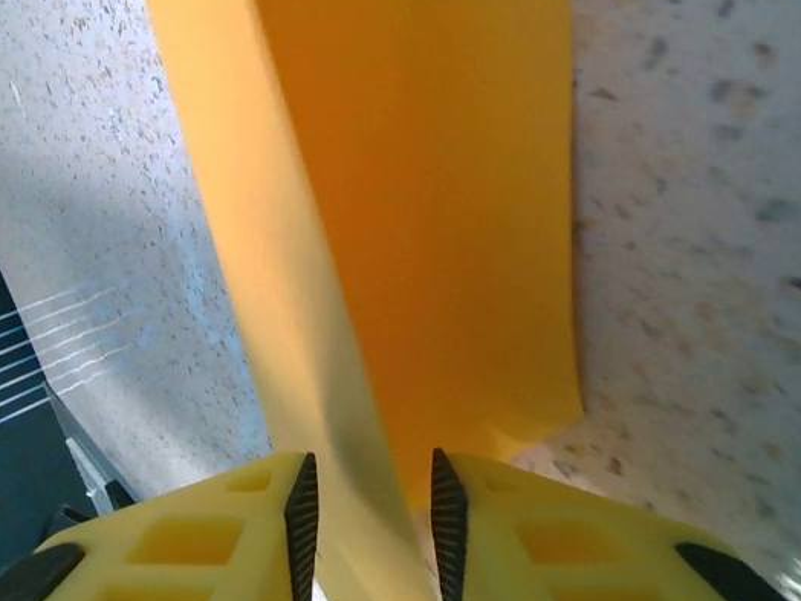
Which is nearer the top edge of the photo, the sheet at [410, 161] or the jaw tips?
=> The sheet at [410, 161] is nearer the top of the photo than the jaw tips.
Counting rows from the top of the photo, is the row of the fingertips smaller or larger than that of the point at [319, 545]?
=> The row number is smaller for the fingertips.
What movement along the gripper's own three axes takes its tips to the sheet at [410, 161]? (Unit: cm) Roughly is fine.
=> Estimate: 0 cm right, 5 cm up and 0 cm forward.
